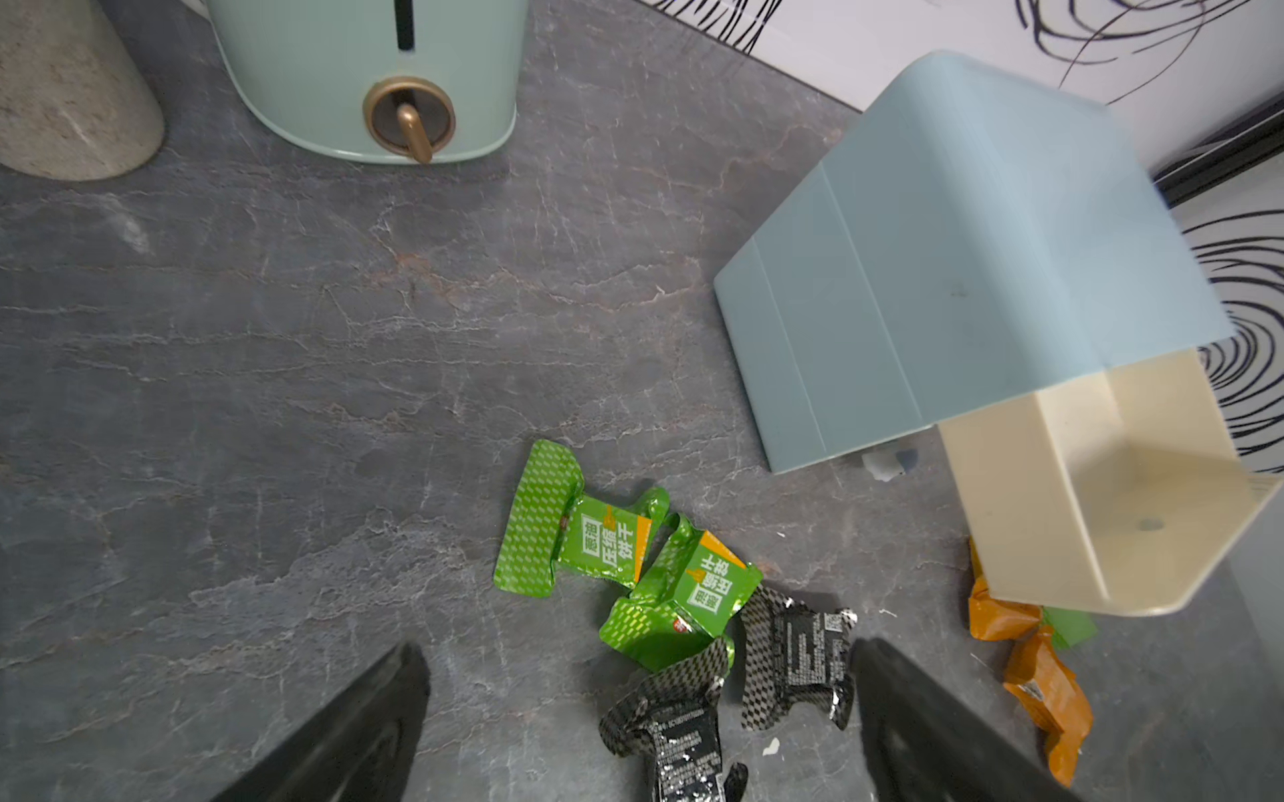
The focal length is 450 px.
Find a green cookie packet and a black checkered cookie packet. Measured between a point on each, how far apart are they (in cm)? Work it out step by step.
Green cookie packet: at (582, 532), depth ≈ 21.3 cm
Black checkered cookie packet: at (791, 675), depth ≈ 23.3 cm
Offset across the image ≈ 13.0 cm
Depth offset = 23.3 - 21.3 = 2.0 cm
Straight-line distance = sqrt(offset across the image^2 + depth offset^2) = sqrt(13.0^2 + 2.0^2) = 13.2 cm
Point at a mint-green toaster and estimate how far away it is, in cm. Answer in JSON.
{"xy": [385, 81], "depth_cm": 19.2}
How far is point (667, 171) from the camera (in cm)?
33.5
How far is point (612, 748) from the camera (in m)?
0.19
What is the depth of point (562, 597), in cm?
21.9
